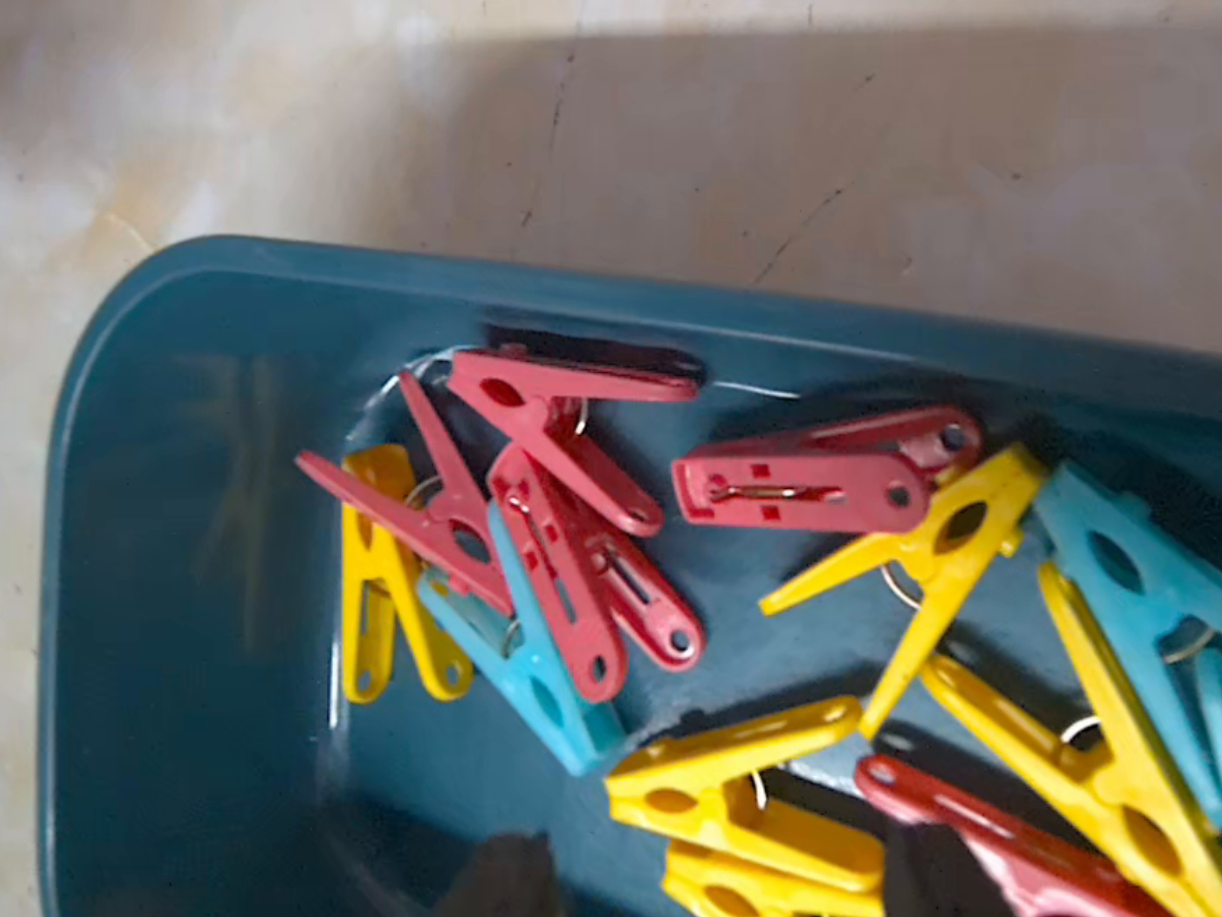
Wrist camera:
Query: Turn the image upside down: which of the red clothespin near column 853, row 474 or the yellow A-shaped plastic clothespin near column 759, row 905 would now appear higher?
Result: the yellow A-shaped plastic clothespin
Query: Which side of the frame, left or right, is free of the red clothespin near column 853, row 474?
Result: left
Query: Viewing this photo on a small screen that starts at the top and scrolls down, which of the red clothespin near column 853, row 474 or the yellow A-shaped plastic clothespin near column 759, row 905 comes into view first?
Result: the red clothespin
